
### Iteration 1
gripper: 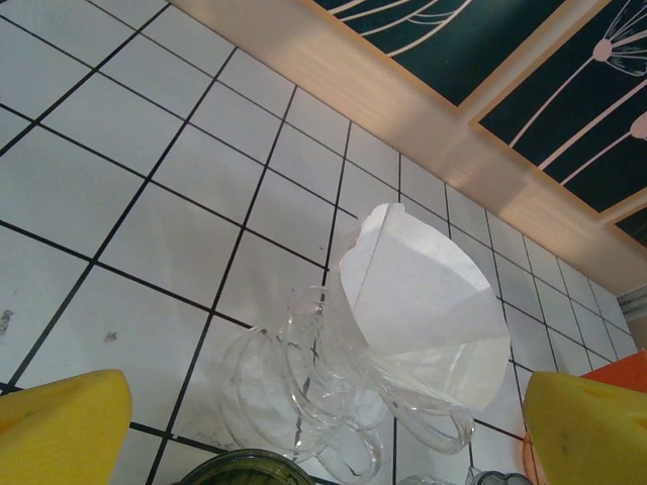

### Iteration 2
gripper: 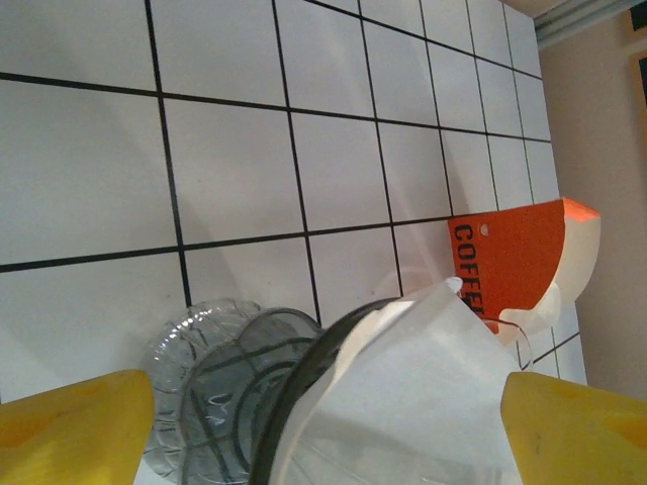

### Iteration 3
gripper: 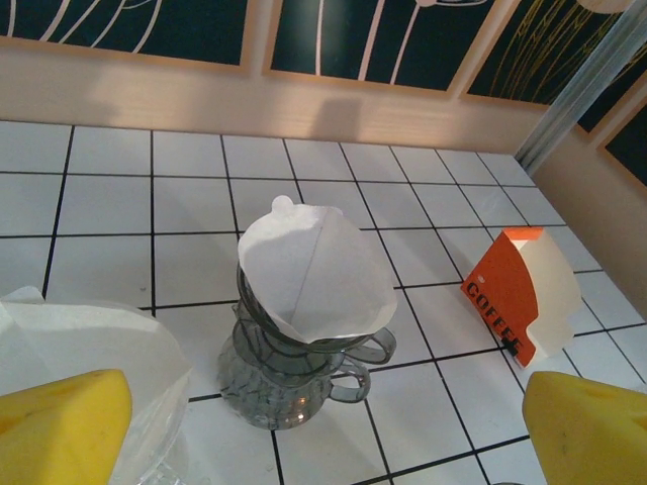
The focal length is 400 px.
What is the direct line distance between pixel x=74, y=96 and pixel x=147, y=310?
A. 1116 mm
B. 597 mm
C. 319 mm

C. 319 mm

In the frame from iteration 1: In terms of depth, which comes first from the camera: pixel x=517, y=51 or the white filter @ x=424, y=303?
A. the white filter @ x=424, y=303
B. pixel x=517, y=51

A. the white filter @ x=424, y=303

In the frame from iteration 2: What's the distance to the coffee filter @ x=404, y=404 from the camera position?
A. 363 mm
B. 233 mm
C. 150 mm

C. 150 mm

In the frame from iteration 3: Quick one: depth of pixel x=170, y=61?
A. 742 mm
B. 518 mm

B. 518 mm

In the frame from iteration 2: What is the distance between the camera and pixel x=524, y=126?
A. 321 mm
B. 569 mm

B. 569 mm

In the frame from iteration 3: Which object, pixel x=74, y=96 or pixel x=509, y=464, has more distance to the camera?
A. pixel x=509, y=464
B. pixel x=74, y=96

B. pixel x=74, y=96

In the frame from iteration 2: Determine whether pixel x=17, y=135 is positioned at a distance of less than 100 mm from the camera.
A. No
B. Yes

A. No

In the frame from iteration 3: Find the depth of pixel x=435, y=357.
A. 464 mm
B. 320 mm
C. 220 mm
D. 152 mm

A. 464 mm

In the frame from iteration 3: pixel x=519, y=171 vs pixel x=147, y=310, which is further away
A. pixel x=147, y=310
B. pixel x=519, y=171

B. pixel x=519, y=171

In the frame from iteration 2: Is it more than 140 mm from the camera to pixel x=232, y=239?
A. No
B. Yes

B. Yes

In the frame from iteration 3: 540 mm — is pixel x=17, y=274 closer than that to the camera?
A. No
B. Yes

B. Yes

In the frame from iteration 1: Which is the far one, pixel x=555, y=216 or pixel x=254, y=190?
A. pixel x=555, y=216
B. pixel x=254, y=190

A. pixel x=555, y=216

